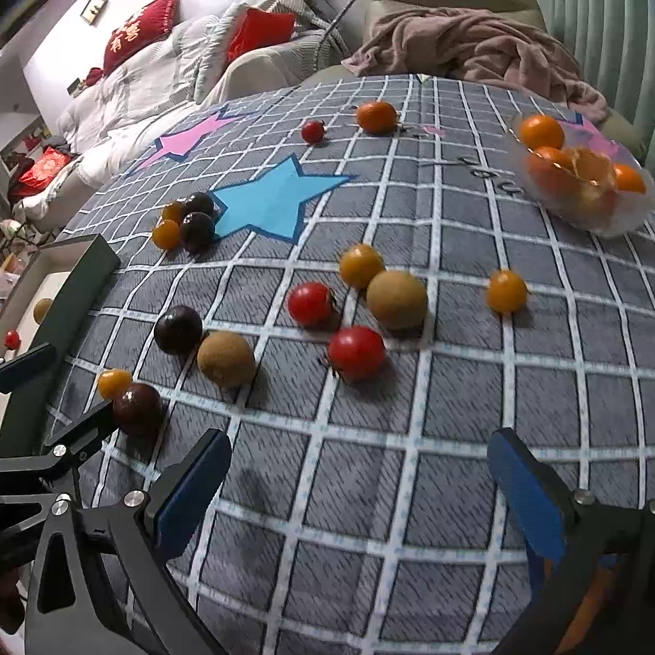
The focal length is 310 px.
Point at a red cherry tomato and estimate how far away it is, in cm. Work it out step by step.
Pixel: (355, 351)
Opposite edges: (329, 361), (384, 343)
Apparent span = sqrt((384 - 329)**2 + (361 - 343)**2) = 58 px
Real span ~ 2.3 cm
Distance from the camera = focal length * real span / apparent span = 310 * 2.3 / 58 = 12.3 cm
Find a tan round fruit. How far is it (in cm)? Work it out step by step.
Pixel: (395, 294)
Opposite edges: (366, 300), (427, 300)
Apparent span = 427 - 366 = 61 px
Real span ~ 2.6 cm
Distance from the camera = focal length * real span / apparent span = 310 * 2.6 / 61 = 13.2 cm
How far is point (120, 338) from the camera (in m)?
0.161
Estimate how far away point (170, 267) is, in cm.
18.6
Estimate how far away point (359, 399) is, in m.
0.127
